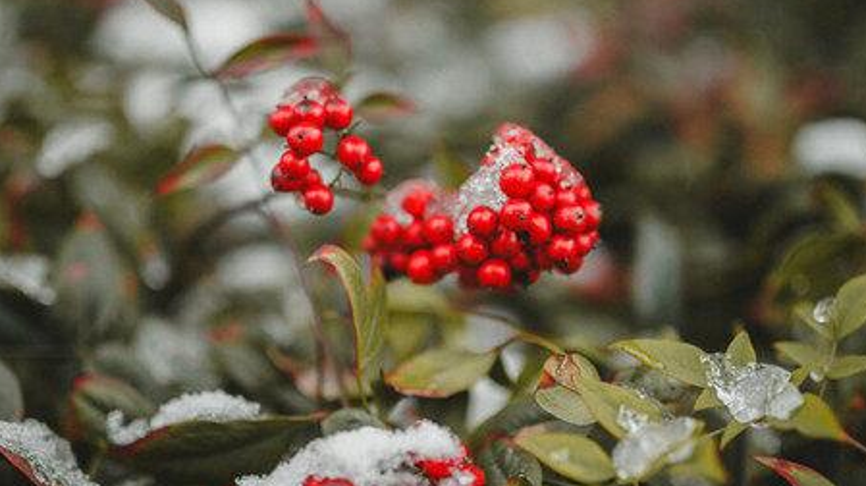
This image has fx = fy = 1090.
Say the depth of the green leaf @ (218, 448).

24.3 centimeters.

